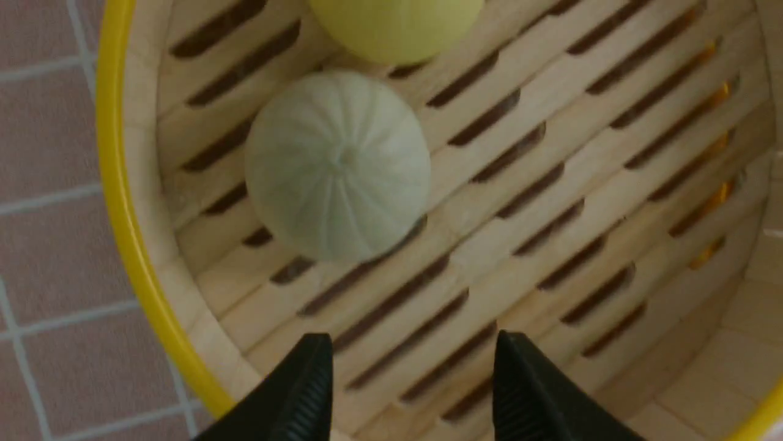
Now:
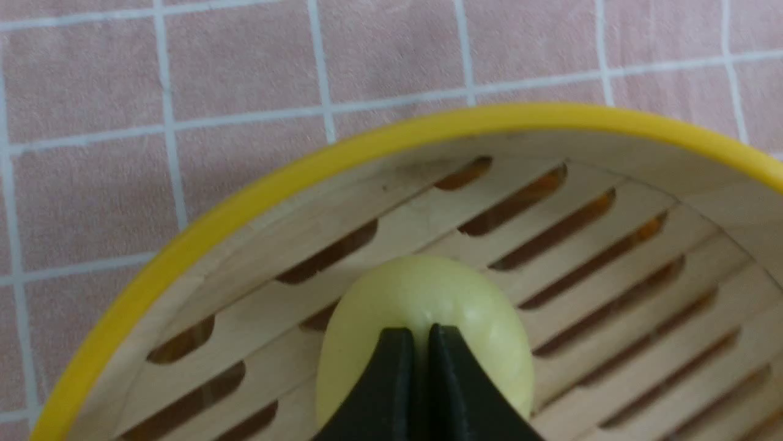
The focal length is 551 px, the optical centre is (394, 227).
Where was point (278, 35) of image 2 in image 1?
out of view
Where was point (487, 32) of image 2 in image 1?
out of view
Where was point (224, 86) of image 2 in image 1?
out of view
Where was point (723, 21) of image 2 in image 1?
out of view
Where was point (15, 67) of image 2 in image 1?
out of view
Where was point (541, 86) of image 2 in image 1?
out of view
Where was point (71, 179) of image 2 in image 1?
out of view
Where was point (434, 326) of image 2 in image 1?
on the gripper
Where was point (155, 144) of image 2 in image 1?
out of view
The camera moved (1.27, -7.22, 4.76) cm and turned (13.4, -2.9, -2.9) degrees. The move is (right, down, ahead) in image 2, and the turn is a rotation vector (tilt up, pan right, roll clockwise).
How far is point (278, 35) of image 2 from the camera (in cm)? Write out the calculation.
Same point in image 1: out of view, so can't triangulate
Depth ≈ 17.7 cm
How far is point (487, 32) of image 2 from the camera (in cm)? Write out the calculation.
Same point in image 1: out of view, so can't triangulate
Depth ≈ 18.8 cm
